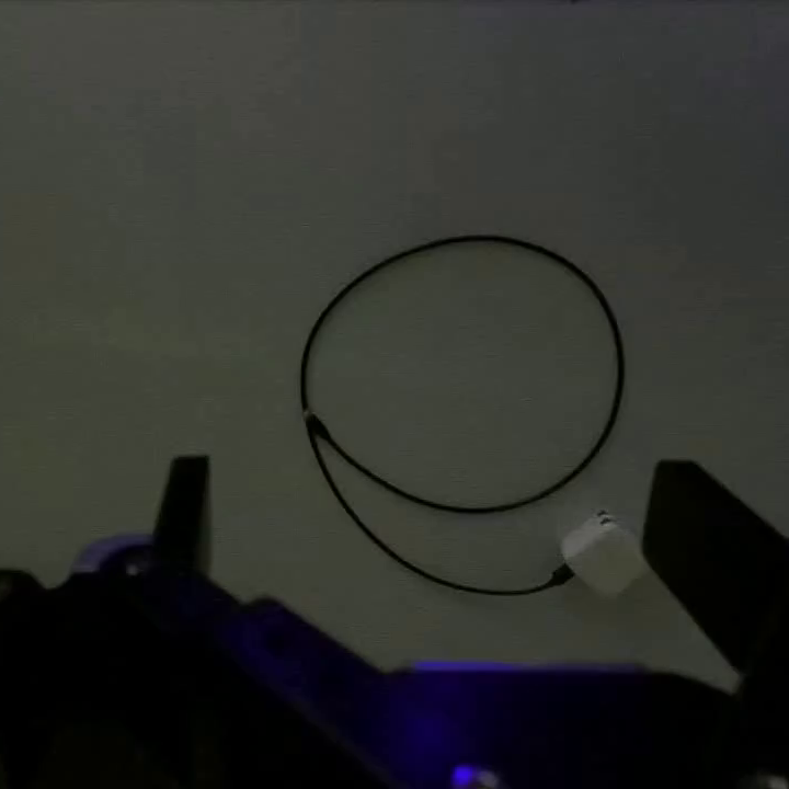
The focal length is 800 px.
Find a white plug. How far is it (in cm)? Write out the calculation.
Position in the image: (603, 555)
Edge pixels: (579, 577), (629, 532)
Size in pixels = √((629 - 579)² + (577 - 532)²) = 67 px
True size ≈ 4.6 cm
Depth = focal length × true size / size in pixels = 800 × 4.6 / 67 = 54.9 cm
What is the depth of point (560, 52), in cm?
50.6
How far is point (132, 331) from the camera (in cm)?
61.3
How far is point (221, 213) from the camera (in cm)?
57.5
